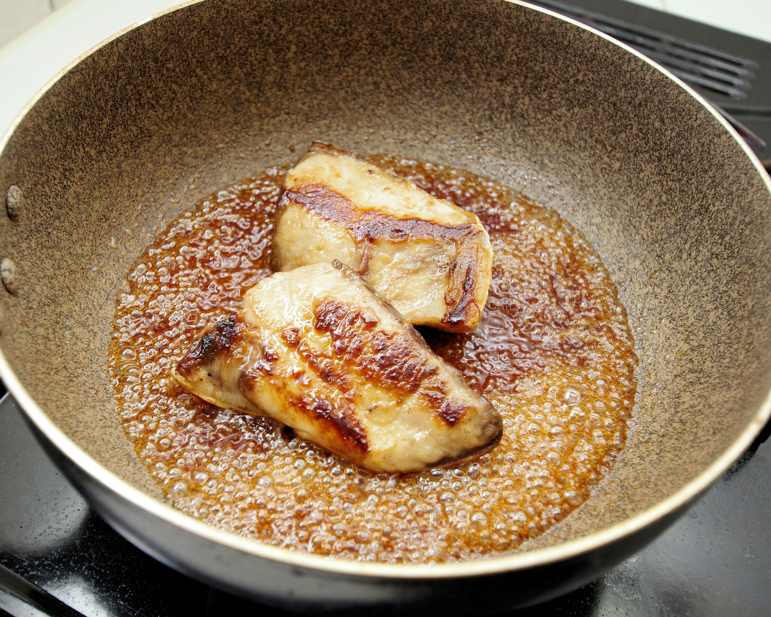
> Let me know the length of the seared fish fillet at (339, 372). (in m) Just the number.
0.103
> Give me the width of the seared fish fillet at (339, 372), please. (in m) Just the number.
0.055
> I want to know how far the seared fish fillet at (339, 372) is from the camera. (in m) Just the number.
0.298
